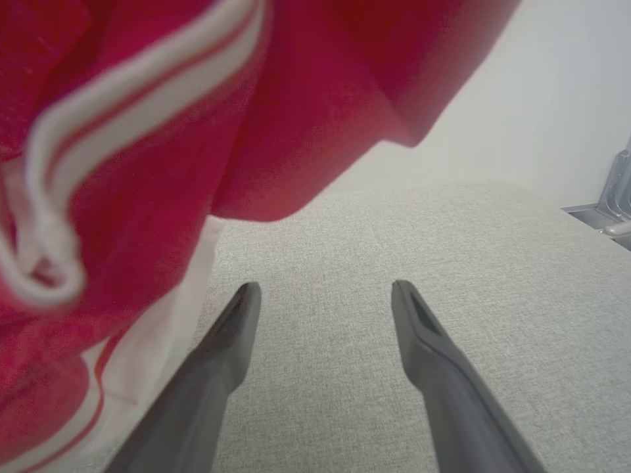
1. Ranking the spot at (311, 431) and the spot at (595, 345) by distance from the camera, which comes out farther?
the spot at (595, 345)
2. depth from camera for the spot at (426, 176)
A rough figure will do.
about 83 cm
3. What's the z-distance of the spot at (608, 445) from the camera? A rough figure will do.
about 16 cm
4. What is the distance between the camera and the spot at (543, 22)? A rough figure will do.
about 66 cm
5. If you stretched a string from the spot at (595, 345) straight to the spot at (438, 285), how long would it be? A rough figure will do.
about 11 cm
